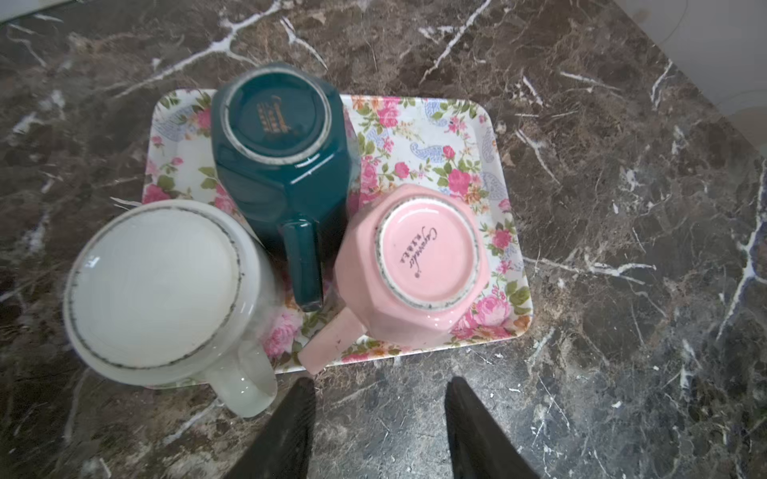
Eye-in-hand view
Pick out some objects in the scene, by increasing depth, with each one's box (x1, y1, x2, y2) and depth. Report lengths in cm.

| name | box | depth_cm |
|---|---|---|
| dark green mug | [212, 64, 360, 312] | 11.5 |
| pink mug | [298, 185, 489, 374] | 11.6 |
| white mug | [64, 200, 283, 417] | 12.2 |
| floral tray | [143, 89, 533, 373] | 26.8 |

